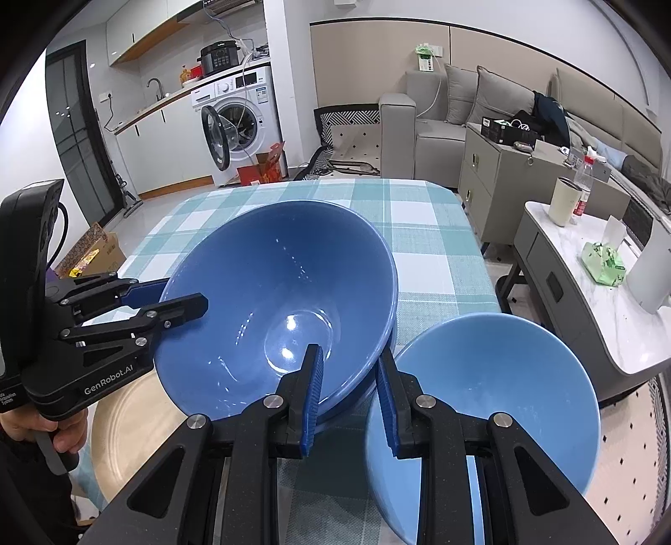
Operator: Find the depth of pixel column 269, row 132. Roughly is fine.
Robot: The distance from the camera to pixel column 269, row 132 is 1404 mm.
Operator: Pixel column 409, row 360 — depth? Roughly is fine.
Robot: In camera coordinates, pixel column 409, row 360 has a depth of 155 mm.
Operator: the depth at pixel column 292, row 411? Roughly is fine.
Robot: The range from the camera to pixel column 292, row 411 is 76 mm.
Operator: what depth is pixel column 422, row 273 at
Roughly is fine.
Robot: The scene depth at pixel column 422, row 273 is 322 mm.
